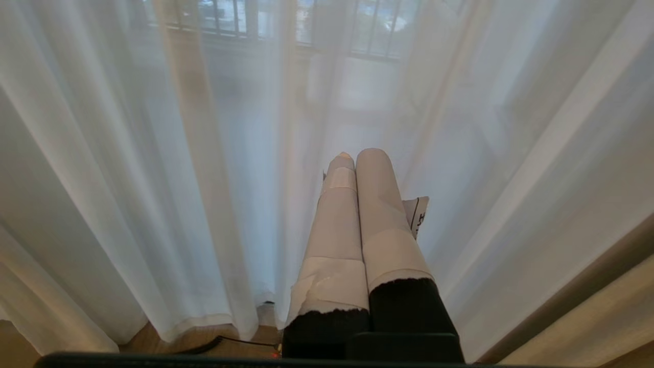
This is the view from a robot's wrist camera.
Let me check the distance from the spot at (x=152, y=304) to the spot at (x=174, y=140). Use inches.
21.8
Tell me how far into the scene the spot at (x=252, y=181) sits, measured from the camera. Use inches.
24.5
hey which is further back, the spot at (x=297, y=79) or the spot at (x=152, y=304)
spot at (x=152, y=304)
